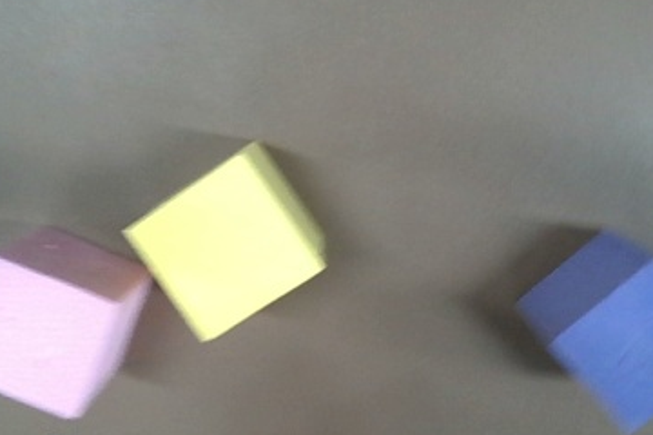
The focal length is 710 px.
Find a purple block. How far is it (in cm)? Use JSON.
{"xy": [612, 312], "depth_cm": 30.9}
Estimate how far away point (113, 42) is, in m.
0.343
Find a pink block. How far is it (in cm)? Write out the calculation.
Pixel: (51, 303)
Endpoints: (16, 398), (77, 239)
Size in pixels = √((77 - 16)² + (398 - 239)²) = 170 px
Physical size ≈ 8.0 cm
Distance = focal length × physical size / size in pixels = 710 × 8.0 / 170 = 33.4 cm
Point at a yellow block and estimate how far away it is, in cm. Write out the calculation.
Pixel: (233, 240)
Endpoints: (191, 186), (269, 302)
Size in pixels = √((269 - 191)² + (302 - 186)²) = 140 px
Physical size ≈ 5.9 cm
Distance = focal length × physical size / size in pixels = 710 × 5.9 / 140 = 29.9 cm
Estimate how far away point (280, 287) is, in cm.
30.2
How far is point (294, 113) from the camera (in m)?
0.350
